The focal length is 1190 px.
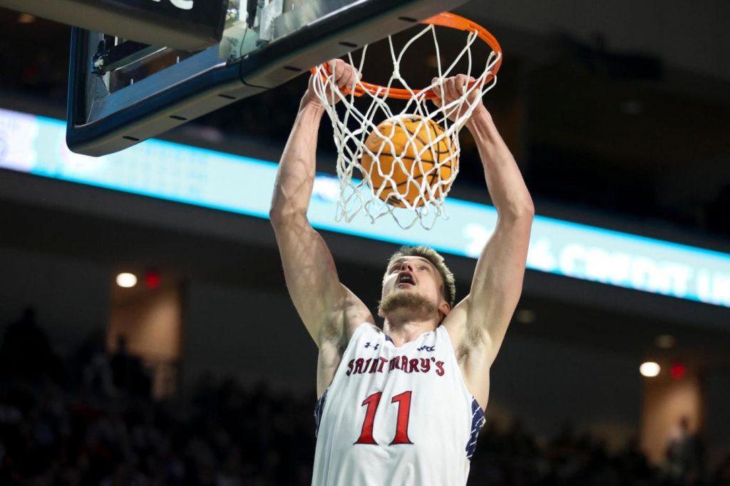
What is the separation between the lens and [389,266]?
17.2ft

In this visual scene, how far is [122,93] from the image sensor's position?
4.26m

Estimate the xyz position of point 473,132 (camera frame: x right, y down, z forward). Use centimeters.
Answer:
(47, -48, 518)

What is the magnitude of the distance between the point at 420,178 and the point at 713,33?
601 inches

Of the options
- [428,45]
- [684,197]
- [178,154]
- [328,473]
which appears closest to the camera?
[328,473]

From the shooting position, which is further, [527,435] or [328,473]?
[527,435]

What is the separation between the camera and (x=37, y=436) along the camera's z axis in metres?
11.4

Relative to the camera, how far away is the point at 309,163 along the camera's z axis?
5160mm

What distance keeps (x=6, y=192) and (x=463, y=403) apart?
9.67 meters

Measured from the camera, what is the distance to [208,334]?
1809 cm

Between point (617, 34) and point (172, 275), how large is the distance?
25.3 feet

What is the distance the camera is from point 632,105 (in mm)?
19688

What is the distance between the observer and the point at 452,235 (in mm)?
15469

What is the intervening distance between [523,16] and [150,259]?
20.9 ft

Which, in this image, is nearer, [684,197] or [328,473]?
[328,473]

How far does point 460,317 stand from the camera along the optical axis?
4.97 m

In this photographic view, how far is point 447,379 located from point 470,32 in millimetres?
1555

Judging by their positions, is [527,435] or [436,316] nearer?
[436,316]

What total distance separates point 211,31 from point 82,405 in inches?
378

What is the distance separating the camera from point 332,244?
15.0 metres

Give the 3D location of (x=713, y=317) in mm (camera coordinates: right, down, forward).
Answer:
(5127, 1095, 17453)

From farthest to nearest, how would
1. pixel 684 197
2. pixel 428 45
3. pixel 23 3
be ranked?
pixel 684 197
pixel 428 45
pixel 23 3

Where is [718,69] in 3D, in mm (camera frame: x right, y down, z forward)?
(5585, -2744, 18781)
